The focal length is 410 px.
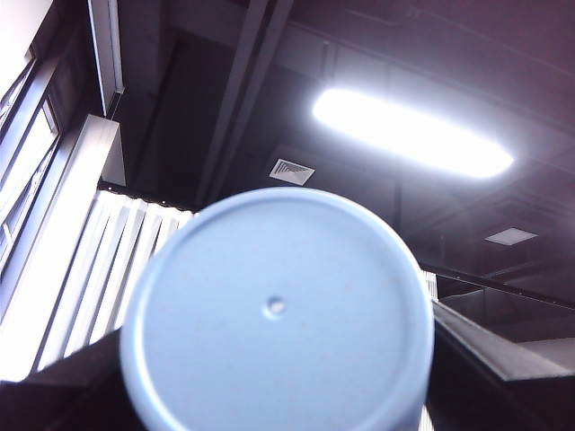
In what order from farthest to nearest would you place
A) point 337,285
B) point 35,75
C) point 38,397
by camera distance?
point 35,75 > point 337,285 > point 38,397

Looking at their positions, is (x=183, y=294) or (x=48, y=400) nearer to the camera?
(x=48, y=400)

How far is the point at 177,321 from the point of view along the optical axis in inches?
3.47

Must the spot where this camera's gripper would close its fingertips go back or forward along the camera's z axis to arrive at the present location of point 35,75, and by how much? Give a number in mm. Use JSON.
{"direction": "forward", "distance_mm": 2217}

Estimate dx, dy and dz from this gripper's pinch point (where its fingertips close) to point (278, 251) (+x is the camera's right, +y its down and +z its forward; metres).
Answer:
(-0.004, -0.018, -0.036)

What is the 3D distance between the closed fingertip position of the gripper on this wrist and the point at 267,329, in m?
0.047

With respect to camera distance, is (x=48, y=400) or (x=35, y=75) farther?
(x=35, y=75)

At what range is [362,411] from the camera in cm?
7.7

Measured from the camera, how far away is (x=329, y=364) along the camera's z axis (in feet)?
0.269

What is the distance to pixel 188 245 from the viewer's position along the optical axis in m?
0.098

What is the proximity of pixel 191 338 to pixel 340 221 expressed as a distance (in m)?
0.043

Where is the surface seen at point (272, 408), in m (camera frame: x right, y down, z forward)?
(-0.004, 0.036, 0.078)

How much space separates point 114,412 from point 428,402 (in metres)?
0.081

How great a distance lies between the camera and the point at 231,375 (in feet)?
0.267

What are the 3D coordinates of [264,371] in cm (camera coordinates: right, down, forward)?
(-0.6, 3.1, 8.2)

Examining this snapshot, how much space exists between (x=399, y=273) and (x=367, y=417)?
0.101 ft

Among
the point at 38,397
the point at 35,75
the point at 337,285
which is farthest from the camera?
the point at 35,75

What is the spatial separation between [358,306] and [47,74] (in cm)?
284.6

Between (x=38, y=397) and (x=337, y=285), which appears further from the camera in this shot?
(x=337, y=285)

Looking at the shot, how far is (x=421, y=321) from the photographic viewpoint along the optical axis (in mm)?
85

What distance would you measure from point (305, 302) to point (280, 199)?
2.8 centimetres

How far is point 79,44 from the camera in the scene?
8.821 feet

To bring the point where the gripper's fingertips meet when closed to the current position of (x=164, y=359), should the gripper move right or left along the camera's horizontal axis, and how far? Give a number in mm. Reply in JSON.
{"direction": "left", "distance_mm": 26}

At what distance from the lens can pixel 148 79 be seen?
9.836 feet

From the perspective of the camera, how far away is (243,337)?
3.37 inches

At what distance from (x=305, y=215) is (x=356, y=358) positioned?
1.41 inches

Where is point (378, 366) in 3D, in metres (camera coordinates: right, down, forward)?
(0.017, 0.030, 0.081)
